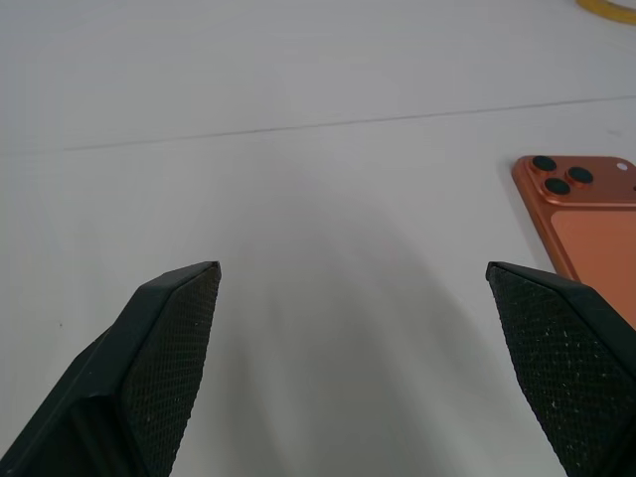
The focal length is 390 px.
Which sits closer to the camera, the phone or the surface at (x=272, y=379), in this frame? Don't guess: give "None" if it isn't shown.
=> surface at (x=272, y=379)
